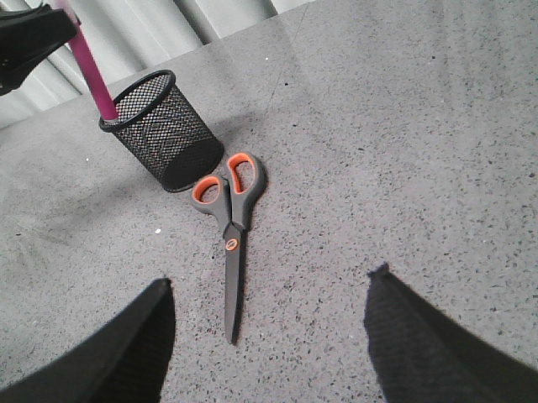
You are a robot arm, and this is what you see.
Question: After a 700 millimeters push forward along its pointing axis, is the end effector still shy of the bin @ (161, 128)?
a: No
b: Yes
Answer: a

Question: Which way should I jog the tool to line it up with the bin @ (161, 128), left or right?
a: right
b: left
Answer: b

